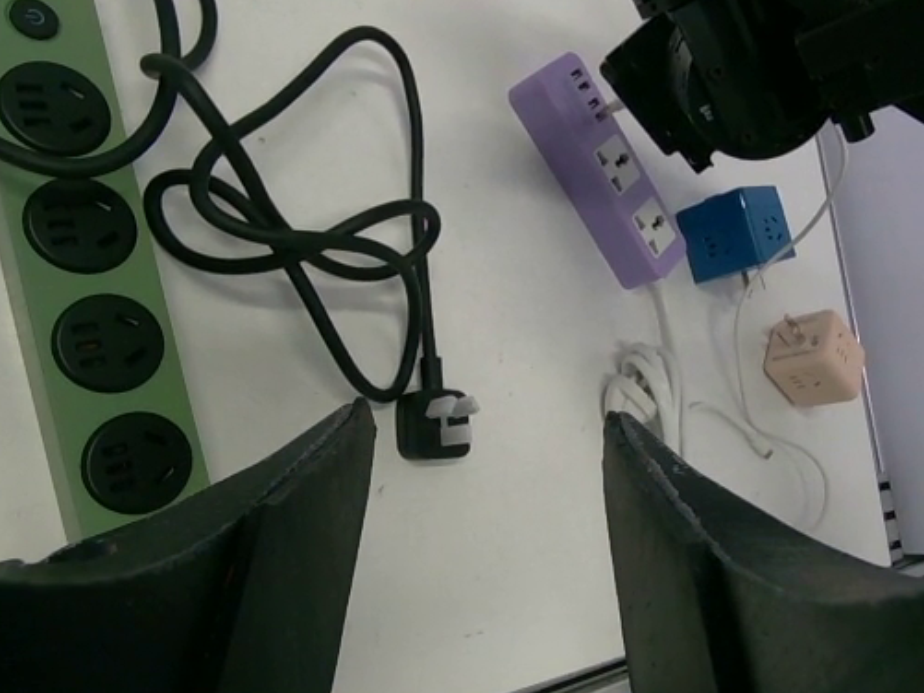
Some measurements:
Question: When pixel columns are numbered from the right, which object has the smaller column index, the purple power strip at (581, 140) or the black plug?
Answer: the purple power strip

Question: From the camera's viewpoint, on which side of the black plug is the green power strip at (21, 10) located: right or left?
Answer: left

Question: Turned upside down, would this picture show the purple power strip at (581, 140) on the gripper's right?
Answer: no

Question: Suppose the green power strip at (21, 10) stays put and the gripper edges left from the camera's view. Does the gap between them shrink?
Answer: yes

Question: In a NumPy image array indexed as img[row, col] with row 0 at the top, is the row index of the purple power strip at (581, 140) larger than that of the black plug?
Answer: no

Question: Would the purple power strip at (581, 140) need a longer hook than the green power strip at (21, 10) to pull it in to the camera?
Answer: yes

